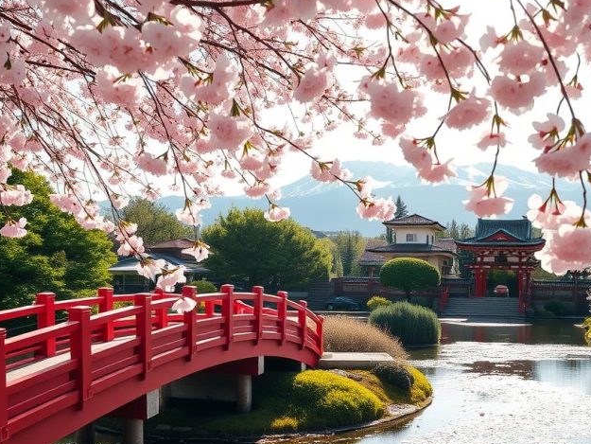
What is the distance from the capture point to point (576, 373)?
18.1 m

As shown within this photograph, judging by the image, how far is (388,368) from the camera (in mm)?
14462

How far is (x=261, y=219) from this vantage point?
40262 millimetres

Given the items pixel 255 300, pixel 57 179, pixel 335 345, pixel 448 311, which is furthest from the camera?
pixel 448 311

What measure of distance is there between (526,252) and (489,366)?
75.8ft

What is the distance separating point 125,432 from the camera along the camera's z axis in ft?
32.5

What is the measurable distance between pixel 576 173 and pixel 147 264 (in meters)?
2.72

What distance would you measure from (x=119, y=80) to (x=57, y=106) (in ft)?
11.0

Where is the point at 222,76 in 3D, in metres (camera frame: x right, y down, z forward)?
(-0.31, -0.61, 2.78)

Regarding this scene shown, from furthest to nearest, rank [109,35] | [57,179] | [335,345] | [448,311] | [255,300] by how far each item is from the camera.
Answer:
[448,311], [335,345], [255,300], [57,179], [109,35]

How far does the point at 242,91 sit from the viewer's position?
5.18 m

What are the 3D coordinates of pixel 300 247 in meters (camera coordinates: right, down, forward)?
(0.28, 1.55, 39.69)

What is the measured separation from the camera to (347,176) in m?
3.71

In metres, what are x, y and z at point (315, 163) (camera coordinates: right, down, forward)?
(0.11, -0.33, 3.76)

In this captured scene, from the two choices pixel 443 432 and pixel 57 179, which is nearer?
pixel 57 179

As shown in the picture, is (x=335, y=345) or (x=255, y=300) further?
(x=335, y=345)

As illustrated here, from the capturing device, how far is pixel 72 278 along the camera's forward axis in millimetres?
20702

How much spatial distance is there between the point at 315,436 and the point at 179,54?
1023cm

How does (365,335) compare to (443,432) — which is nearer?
(443,432)

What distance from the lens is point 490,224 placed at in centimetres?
4984

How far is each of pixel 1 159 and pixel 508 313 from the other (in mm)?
34651

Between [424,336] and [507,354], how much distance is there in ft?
9.75

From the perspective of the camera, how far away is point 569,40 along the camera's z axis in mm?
2473
